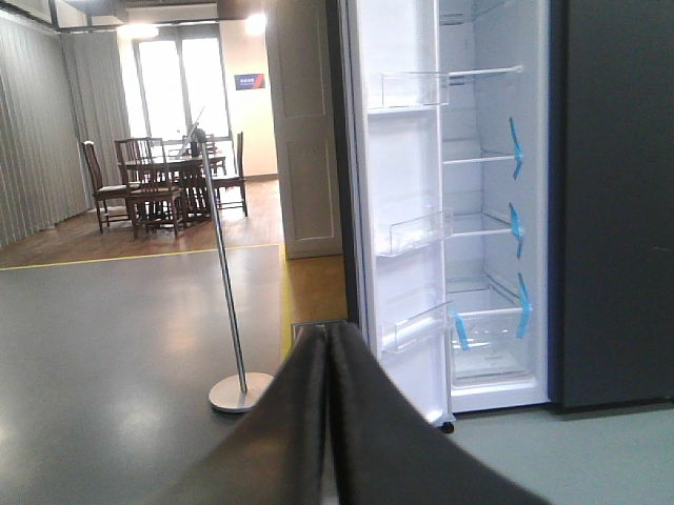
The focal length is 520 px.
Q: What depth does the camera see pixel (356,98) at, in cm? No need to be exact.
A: 128 centimetres
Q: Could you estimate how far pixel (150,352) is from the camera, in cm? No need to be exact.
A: 258 centimetres
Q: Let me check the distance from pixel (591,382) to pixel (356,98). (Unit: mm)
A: 1230 millimetres
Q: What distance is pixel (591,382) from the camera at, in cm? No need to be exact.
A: 172 centimetres
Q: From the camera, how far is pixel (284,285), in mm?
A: 3467 millimetres
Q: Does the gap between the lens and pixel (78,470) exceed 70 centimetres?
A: Yes
